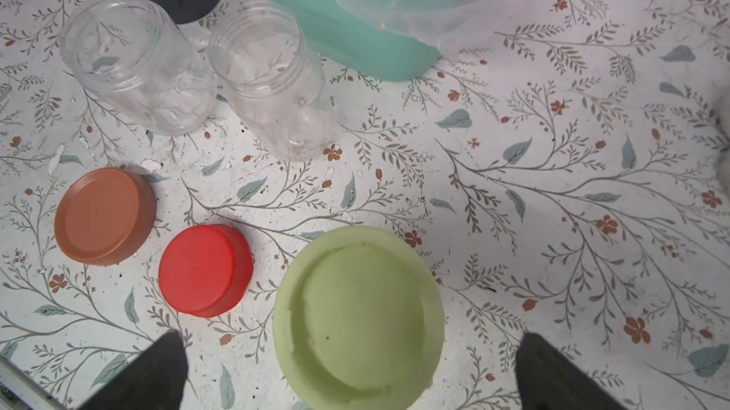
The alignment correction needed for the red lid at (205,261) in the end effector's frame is 12.1 centimetres left and 10.3 centimetres down.
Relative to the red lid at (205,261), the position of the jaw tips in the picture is lower.
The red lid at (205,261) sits 21.8 centimetres from the gripper's fingertips.
